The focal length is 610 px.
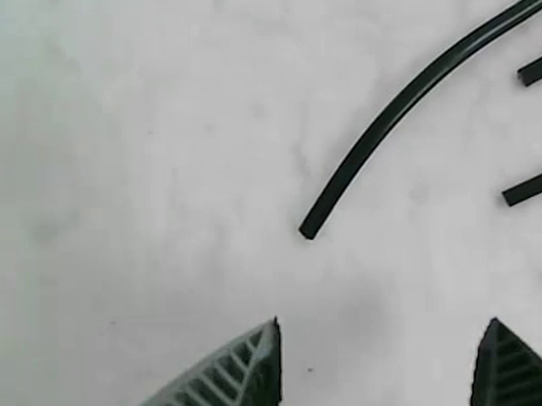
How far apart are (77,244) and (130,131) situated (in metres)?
0.03

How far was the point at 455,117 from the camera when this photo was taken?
14.5 cm

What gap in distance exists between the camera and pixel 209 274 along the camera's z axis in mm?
153

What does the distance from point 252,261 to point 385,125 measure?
0.05m

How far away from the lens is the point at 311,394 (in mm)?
145

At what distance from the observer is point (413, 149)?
146 mm

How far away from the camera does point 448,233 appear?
0.468ft

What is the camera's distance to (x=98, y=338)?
0.16 metres

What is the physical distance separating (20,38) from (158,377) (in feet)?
0.32

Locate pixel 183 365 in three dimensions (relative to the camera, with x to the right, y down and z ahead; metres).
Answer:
(-0.022, 0.040, 0.152)

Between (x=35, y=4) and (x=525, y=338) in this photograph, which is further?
(x=35, y=4)

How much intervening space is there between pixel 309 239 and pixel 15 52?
0.309 feet

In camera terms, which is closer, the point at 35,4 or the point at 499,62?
the point at 499,62

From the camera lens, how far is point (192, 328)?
152 mm

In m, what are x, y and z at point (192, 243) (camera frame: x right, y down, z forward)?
(-0.020, 0.010, 0.154)

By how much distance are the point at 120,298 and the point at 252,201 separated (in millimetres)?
42

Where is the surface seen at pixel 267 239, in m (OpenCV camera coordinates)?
(-0.001, 0.009, 0.151)

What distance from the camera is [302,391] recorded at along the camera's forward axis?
0.477 ft

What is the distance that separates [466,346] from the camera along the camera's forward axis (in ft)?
0.46

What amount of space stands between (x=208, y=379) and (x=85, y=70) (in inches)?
3.78
